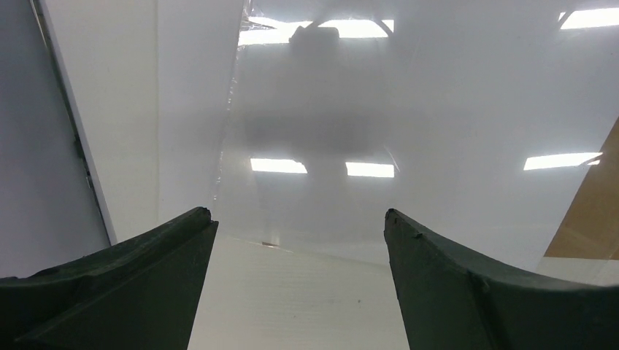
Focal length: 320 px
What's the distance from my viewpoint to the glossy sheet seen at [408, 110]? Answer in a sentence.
Measured from the camera, the glossy sheet seen at [408, 110] is 20.9 centimetres away.
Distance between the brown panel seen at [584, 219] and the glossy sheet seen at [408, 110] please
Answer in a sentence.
distance from the brown panel seen at [584, 219] to the glossy sheet seen at [408, 110] is roughly 16.2 centimetres
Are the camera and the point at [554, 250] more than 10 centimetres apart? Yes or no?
Yes
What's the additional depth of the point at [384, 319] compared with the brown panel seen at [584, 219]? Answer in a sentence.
The difference in camera distance, the point at [384, 319] minus the brown panel seen at [584, 219], is 4.7 centimetres.
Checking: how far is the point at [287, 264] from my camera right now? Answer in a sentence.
The image puts the point at [287, 264] at a depth of 26.1 centimetres.
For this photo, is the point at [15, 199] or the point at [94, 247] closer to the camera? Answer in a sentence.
In the comparison between the point at [15, 199] and the point at [94, 247], the closer to the camera is the point at [15, 199].
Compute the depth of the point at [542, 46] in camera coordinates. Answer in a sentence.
The camera sees the point at [542, 46] at a depth of 19.2 centimetres.
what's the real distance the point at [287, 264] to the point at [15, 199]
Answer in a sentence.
The point at [15, 199] lies at a distance from the point at [287, 264] of about 20.1 centimetres.
